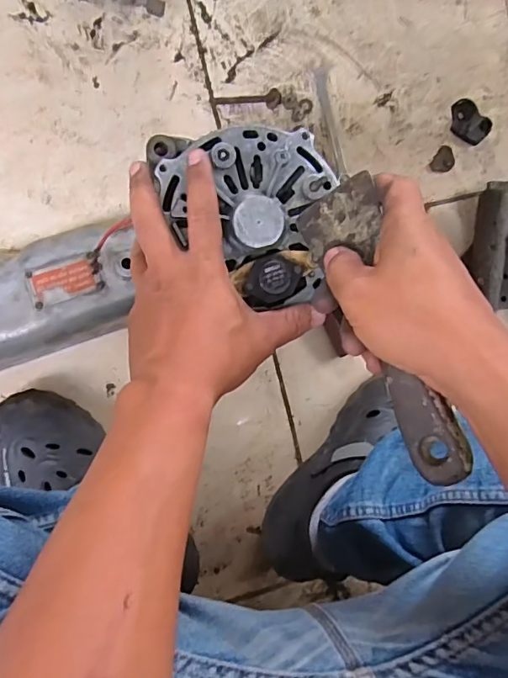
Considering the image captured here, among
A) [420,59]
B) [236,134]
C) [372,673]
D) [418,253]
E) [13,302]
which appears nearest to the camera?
[418,253]

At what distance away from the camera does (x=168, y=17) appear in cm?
55.1

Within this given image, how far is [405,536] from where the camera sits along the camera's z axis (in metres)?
0.427

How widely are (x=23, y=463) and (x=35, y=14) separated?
48.1cm

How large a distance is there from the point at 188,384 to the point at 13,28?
495 mm

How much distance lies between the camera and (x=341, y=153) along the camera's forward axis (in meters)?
0.579

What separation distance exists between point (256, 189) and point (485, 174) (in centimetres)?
40.6

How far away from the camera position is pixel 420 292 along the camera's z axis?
0.798ft

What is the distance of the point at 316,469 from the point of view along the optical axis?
0.541m

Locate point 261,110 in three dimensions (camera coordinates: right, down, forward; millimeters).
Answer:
(9, -267, 571)

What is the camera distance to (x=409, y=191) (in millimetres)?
283

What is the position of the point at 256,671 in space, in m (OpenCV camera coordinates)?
(0.002, 0.184, 0.270)

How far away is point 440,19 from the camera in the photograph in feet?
1.971

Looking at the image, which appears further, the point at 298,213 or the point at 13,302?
the point at 13,302

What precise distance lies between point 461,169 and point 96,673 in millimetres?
641

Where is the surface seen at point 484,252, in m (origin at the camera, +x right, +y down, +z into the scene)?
(0.272, -0.102, 0.576)

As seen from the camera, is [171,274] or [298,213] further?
[298,213]

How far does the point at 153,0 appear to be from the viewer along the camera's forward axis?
52.0cm

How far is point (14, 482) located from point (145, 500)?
34.0cm

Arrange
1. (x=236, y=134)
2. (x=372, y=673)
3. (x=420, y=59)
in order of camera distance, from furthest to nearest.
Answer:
1. (x=420, y=59)
2. (x=236, y=134)
3. (x=372, y=673)

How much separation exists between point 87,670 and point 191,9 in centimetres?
62.3

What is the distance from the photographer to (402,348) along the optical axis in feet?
0.816
